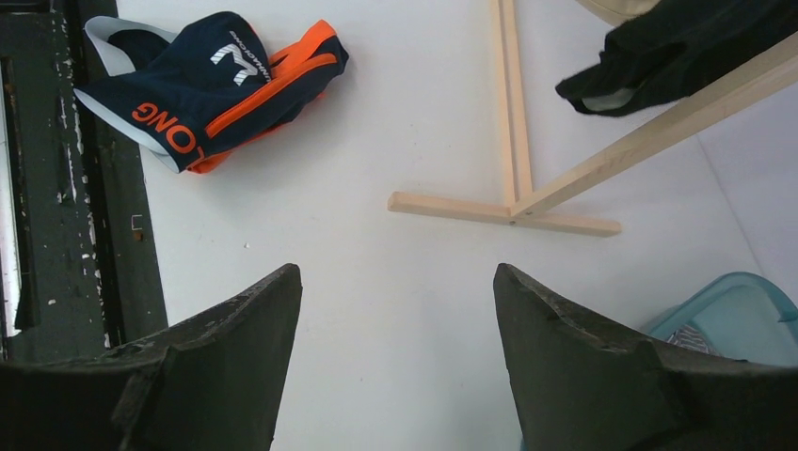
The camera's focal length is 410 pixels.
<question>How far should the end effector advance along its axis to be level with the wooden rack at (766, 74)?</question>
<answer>0.107 m</answer>
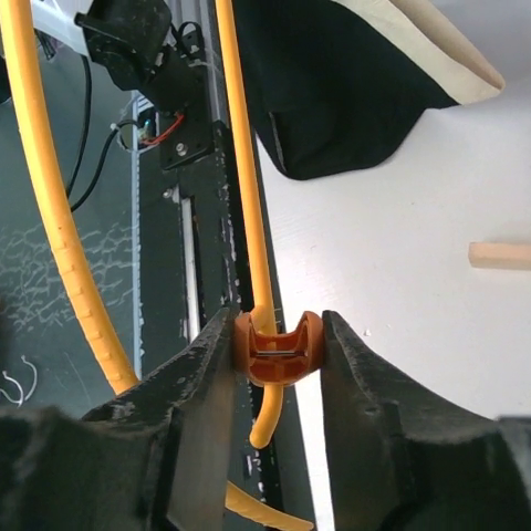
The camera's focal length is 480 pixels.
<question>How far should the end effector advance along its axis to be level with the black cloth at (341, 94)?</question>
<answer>0.326 m</answer>
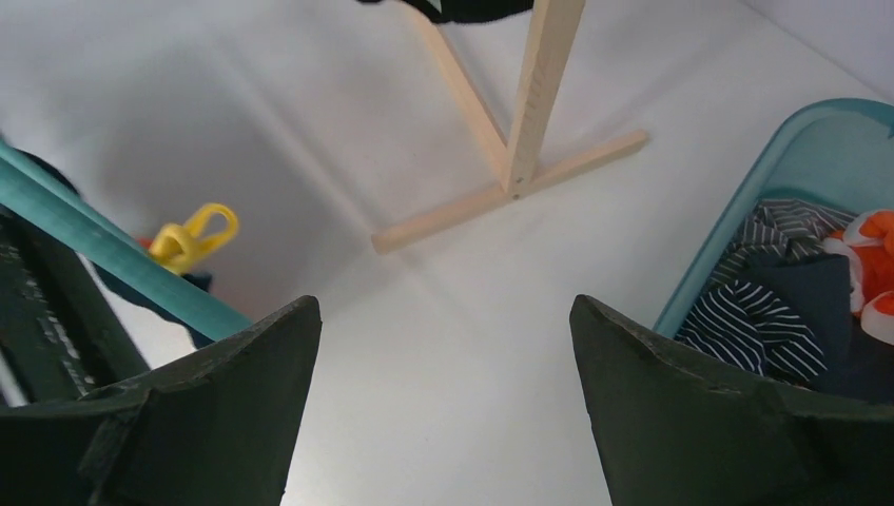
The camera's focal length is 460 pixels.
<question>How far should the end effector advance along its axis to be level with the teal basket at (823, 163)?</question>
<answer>0.226 m</answer>
